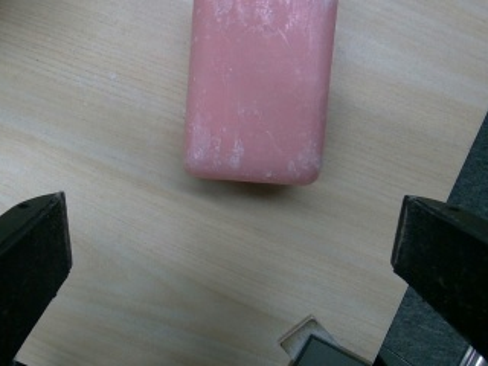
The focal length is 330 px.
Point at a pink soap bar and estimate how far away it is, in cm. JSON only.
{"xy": [263, 40], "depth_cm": 11.7}
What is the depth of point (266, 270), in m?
0.155
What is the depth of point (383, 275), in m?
0.151
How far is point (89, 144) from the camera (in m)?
0.157
